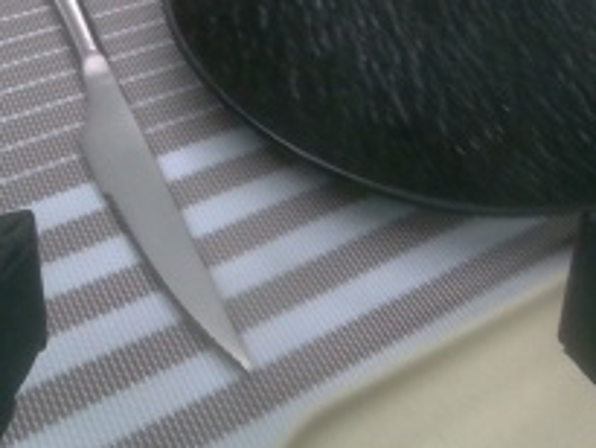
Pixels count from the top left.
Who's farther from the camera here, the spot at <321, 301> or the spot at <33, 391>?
The spot at <321, 301> lies farther out.
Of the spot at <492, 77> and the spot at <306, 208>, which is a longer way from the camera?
That would be the spot at <492, 77>.
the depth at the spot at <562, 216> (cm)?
Looks like 19.8 cm.
